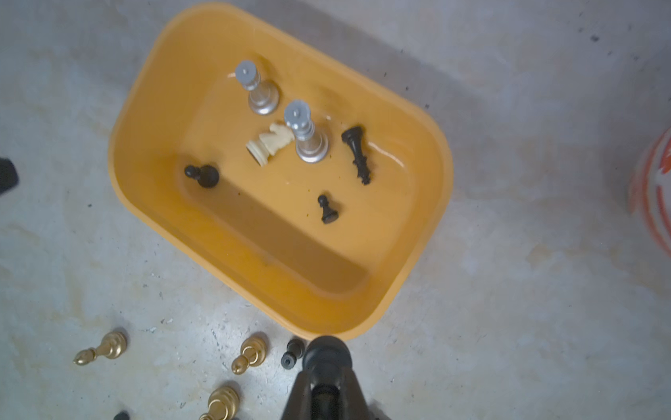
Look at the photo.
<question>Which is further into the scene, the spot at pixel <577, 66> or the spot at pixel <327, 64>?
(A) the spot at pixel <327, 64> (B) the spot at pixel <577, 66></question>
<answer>B</answer>
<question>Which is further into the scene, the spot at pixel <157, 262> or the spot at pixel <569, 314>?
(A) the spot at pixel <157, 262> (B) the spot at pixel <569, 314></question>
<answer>A</answer>
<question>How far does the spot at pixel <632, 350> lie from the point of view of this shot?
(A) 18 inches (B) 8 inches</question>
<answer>B</answer>
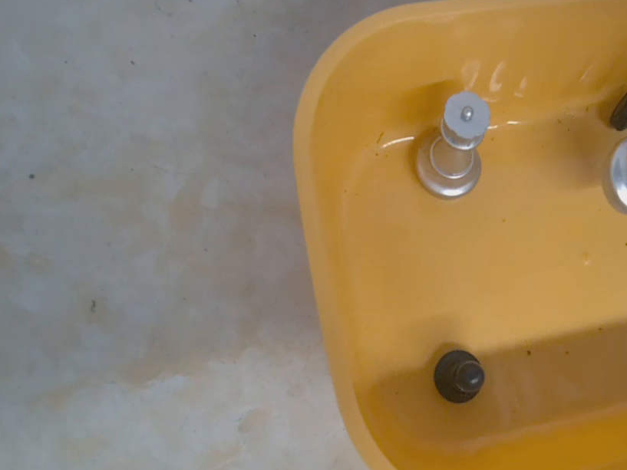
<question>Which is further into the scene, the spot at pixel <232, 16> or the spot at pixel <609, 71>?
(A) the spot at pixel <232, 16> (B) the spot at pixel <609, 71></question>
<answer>A</answer>
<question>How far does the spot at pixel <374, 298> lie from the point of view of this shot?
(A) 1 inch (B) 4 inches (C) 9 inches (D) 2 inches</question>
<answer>C</answer>
